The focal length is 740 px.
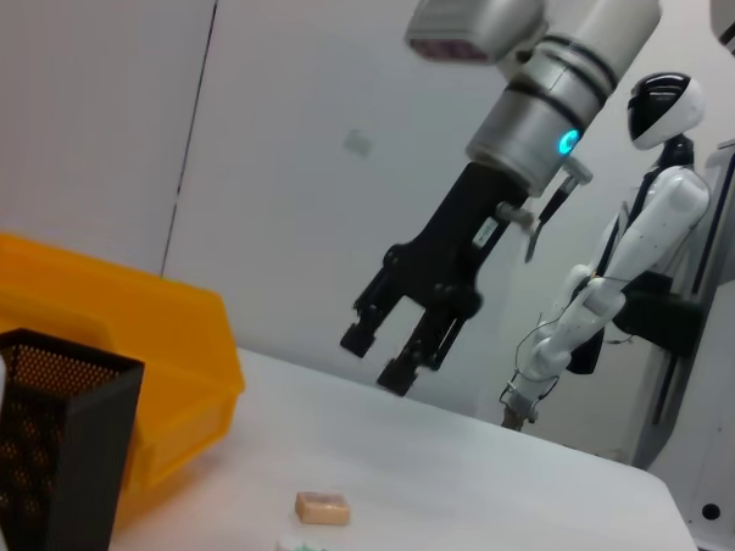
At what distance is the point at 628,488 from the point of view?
0.690 metres

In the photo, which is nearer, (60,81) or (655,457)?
(60,81)

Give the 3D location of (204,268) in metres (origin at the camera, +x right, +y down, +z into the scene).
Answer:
(-0.189, -0.008, 0.862)

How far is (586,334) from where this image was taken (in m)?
1.843

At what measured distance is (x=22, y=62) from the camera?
664 millimetres

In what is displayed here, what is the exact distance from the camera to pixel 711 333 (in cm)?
184.5

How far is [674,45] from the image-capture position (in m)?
2.408

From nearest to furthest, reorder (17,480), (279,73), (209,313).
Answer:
(17,480) < (209,313) < (279,73)

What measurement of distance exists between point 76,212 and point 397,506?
18.49 inches

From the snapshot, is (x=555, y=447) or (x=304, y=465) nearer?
(x=304, y=465)

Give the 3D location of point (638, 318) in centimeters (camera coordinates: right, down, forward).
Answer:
(68.5, 11.0, 189.6)

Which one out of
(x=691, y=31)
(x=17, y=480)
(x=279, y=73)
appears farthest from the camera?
(x=691, y=31)

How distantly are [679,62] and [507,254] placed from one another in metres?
1.932

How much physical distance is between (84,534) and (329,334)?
1.630 feet

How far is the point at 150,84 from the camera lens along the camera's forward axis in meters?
0.803

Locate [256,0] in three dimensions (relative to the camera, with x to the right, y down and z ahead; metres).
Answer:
(-0.122, -0.304, 0.824)

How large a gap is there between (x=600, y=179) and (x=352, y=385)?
187.5cm

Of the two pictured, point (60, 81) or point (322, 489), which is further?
point (60, 81)

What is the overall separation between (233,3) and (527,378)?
1.386 meters

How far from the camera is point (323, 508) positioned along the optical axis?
19.05 inches

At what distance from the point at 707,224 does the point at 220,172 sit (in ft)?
4.847

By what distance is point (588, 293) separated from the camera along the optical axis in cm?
184.4

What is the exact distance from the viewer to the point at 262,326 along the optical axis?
0.856 meters
